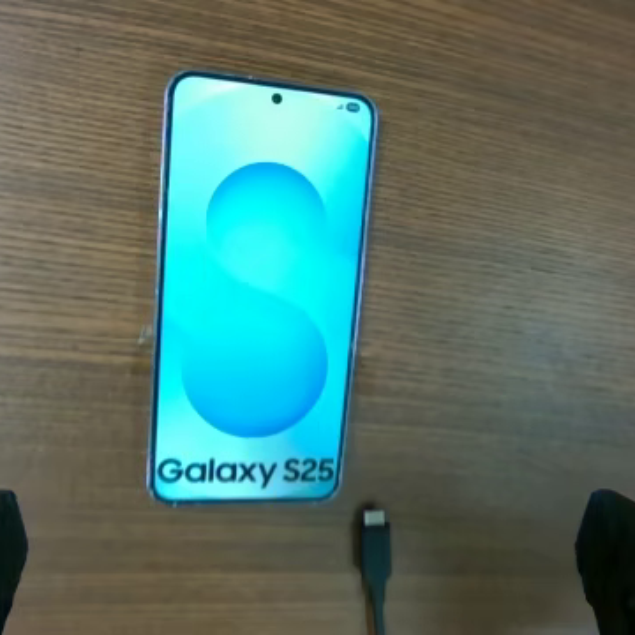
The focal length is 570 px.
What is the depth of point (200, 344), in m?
0.195
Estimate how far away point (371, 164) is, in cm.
19.8
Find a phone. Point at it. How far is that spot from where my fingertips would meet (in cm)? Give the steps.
Where the fingertips would meet: pixel (300, 521), depth: about 9.5 cm
Phone: pixel (267, 140), depth: about 18.9 cm
Forward = object depth - fingertip depth = 18.9 - 9.5 = 9.4 cm
Right of the fingertips: about -1.2 cm
Down from the fingertips: about -9.3 cm
Straight-line distance = sqrt(forward^2 + right^2 + down^2) = sqrt(9.4^2 + (-1.2)^2 + (-9.3)^2) = 13.3 cm
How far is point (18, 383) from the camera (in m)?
0.191
